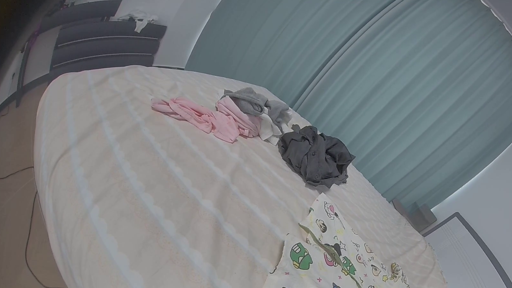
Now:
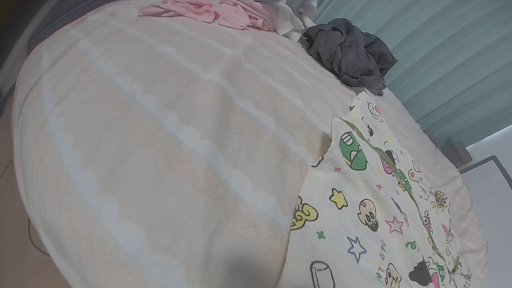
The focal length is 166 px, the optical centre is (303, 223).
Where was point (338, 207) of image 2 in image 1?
out of view
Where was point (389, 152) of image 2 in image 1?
[337, 244]
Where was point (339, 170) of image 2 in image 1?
[288, 273]
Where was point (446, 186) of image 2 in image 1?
[406, 253]
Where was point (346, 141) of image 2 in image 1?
[295, 250]
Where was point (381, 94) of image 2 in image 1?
[344, 182]
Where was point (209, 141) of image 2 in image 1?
[208, 261]
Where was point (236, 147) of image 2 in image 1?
[224, 264]
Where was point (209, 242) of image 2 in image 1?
out of view
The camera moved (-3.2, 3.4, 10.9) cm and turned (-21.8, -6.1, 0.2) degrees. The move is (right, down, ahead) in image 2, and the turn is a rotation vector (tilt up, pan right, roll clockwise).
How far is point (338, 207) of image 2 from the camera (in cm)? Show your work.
Match in image 1: out of view, so can't triangulate
Depth by eye ≈ 15.5 cm
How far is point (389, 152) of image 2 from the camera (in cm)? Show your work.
Match in image 1: (337, 244)
Lens distortion: too large to triangulate
Depth by eye ≈ 26.1 cm
